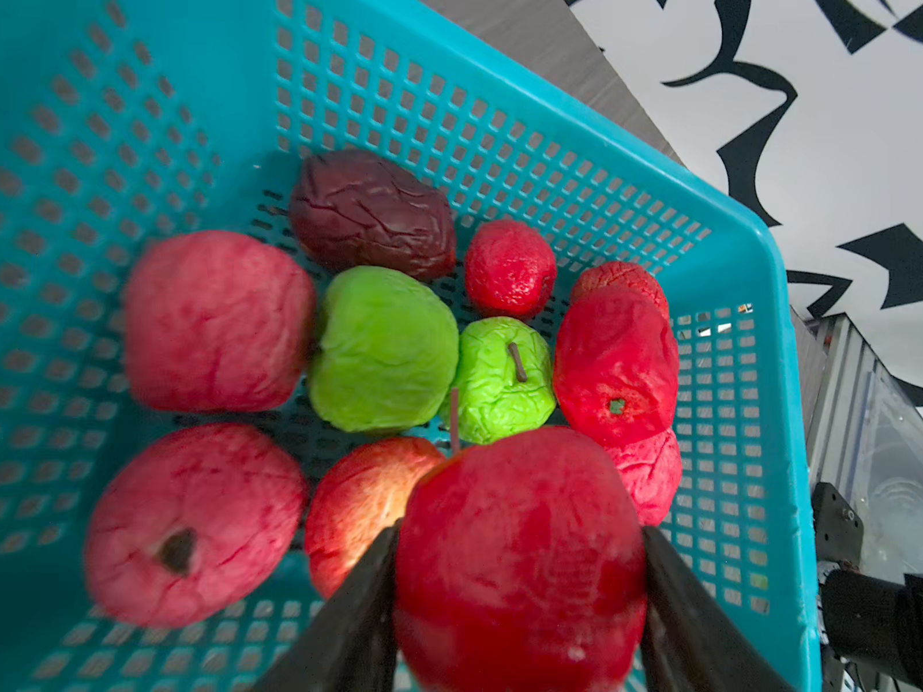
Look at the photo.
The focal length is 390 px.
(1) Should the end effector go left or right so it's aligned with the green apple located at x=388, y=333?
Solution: Left
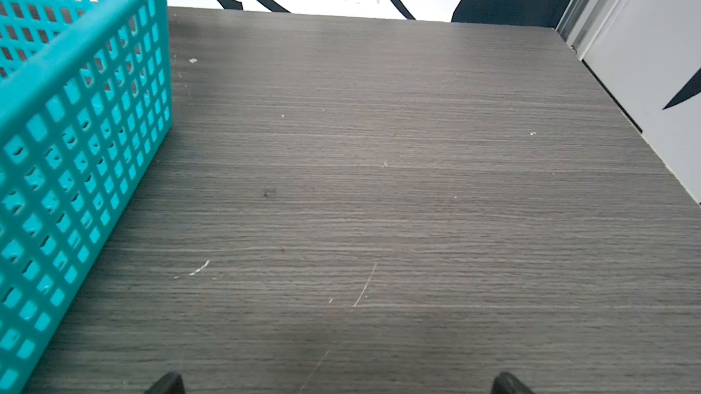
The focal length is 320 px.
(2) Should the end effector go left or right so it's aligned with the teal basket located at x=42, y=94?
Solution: Left
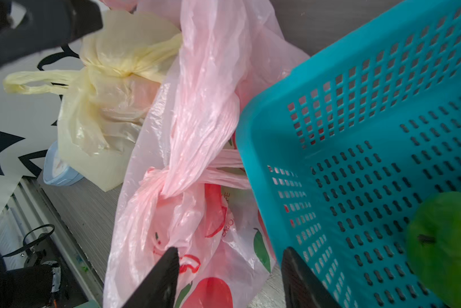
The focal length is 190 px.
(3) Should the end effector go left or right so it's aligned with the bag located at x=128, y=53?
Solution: Left
